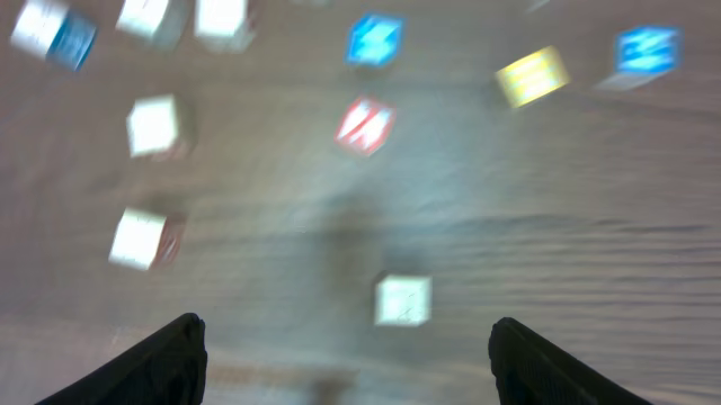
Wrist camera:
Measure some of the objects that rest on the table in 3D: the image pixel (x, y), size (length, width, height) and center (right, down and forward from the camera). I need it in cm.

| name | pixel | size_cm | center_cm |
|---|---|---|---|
| blue cube | [646, 50] | [7.0, 3.5, 3.2] | [21.3, -10.8, 26.2] |
| yellow cube | [542, 72] | [6.1, 3.0, 3.3] | [12.9, -9.2, 26.3] |
| white cube | [158, 125] | [4.1, 3.5, 3.2] | [-14.6, -5.3, 26.9] |

